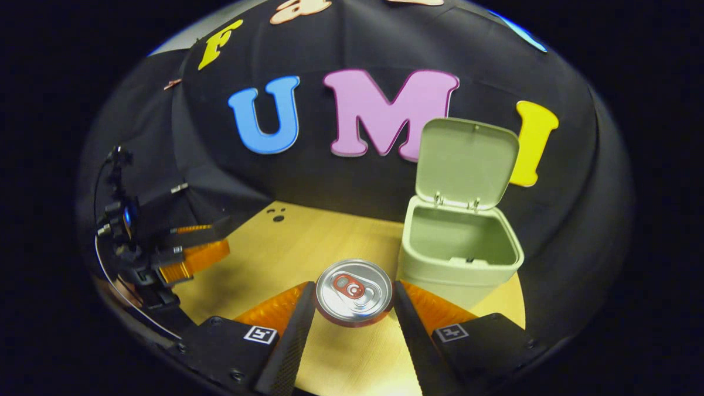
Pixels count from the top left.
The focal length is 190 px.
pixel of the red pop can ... (353, 292)
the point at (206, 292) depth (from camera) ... 40 cm
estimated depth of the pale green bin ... 43 cm
